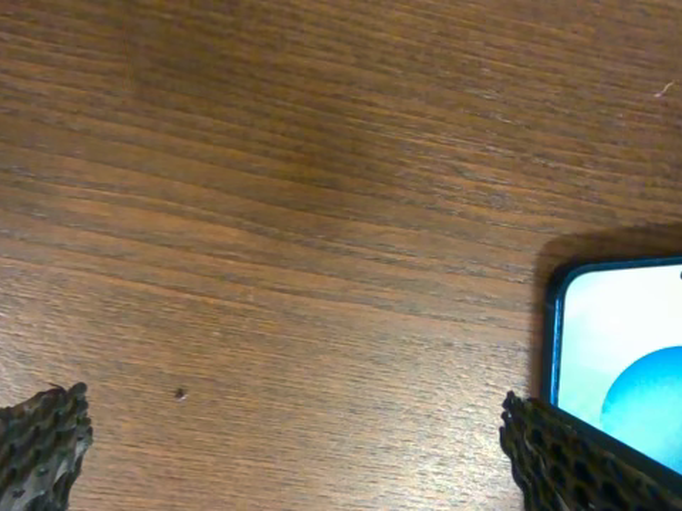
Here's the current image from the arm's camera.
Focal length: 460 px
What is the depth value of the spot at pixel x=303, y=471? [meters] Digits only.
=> 0.152
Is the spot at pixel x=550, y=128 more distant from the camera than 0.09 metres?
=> yes
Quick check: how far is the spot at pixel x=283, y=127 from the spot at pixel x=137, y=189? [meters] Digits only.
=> 0.045
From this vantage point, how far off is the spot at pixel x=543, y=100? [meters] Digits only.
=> 0.136
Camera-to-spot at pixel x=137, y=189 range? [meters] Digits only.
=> 0.126
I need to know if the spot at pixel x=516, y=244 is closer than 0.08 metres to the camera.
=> no
